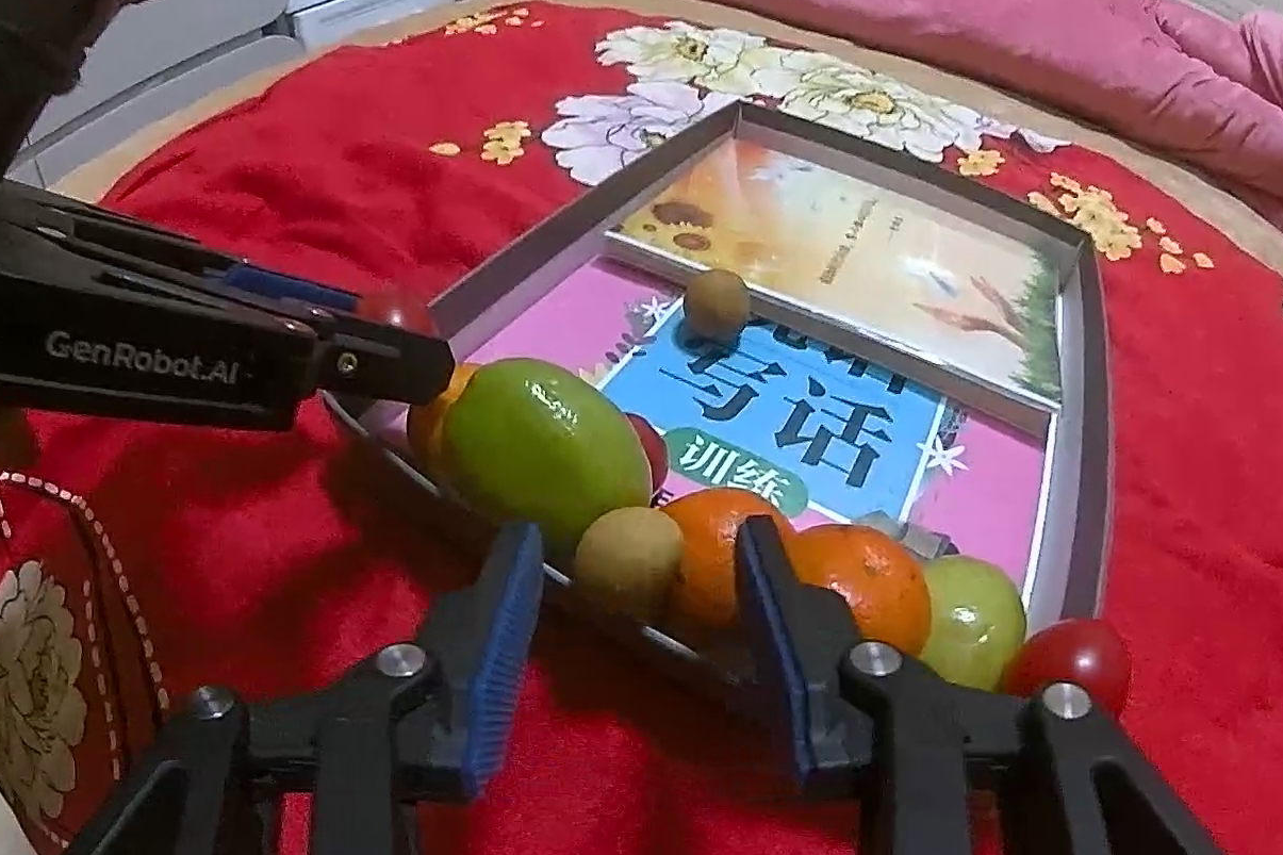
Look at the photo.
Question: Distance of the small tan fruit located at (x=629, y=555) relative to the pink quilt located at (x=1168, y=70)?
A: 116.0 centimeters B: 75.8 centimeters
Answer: B

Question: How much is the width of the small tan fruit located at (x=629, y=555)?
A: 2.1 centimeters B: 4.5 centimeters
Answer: A

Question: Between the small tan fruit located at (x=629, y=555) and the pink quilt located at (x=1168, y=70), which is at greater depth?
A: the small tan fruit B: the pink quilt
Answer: B

